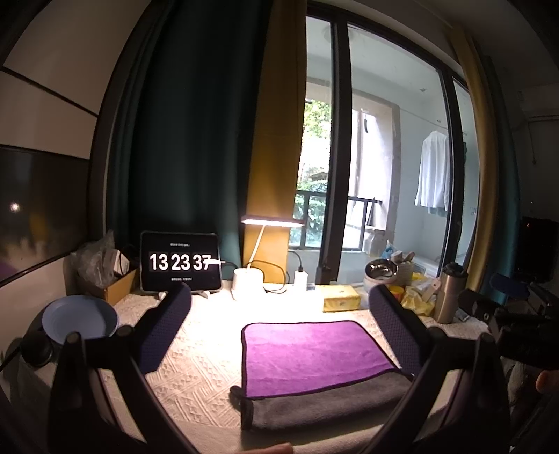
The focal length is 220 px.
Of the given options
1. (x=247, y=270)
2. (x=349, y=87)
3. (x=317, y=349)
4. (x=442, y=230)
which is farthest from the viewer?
(x=442, y=230)

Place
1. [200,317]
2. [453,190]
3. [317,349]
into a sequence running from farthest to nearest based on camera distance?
[453,190] > [200,317] > [317,349]

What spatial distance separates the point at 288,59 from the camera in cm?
53.6

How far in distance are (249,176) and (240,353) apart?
18.48 inches

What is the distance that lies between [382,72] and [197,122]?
8.673 ft

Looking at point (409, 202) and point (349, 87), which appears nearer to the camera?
point (349, 87)

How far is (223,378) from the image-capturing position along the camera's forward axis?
28.7 centimetres

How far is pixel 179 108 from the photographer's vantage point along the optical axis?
1.777ft

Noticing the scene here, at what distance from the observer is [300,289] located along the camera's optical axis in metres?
0.646

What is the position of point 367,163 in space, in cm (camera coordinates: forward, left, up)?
(258.5, -118.9, 81.4)

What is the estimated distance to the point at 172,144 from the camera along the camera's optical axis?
1.864 feet

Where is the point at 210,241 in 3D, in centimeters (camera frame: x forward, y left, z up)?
(65.2, 21.3, -5.3)

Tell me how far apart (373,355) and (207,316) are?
1.318 ft

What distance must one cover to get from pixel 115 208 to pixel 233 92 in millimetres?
513

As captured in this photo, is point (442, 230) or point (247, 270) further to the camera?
point (442, 230)

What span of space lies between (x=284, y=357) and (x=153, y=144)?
26.77 inches

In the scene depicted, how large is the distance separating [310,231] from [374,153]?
1.320m

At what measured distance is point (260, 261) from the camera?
2.200 feet

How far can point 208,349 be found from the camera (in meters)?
0.357

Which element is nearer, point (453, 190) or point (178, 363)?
point (178, 363)

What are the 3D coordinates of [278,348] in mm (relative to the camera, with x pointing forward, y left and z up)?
(389, -1, -255)

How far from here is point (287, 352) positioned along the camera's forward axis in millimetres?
379

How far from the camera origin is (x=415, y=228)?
2350 mm
